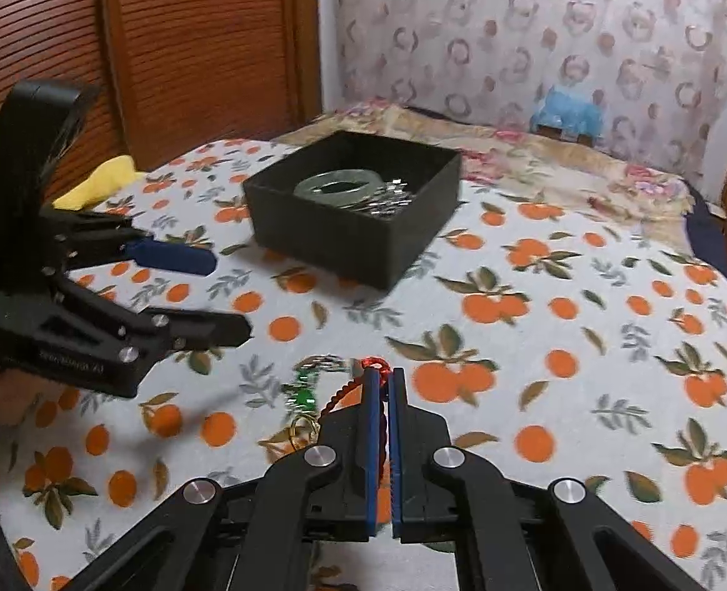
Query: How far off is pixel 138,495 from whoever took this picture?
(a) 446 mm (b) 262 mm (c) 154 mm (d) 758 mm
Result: (c)
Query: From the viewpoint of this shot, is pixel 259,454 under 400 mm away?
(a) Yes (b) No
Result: (a)
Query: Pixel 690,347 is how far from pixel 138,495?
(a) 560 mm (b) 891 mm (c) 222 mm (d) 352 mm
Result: (d)
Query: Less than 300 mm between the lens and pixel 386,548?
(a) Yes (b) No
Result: (a)
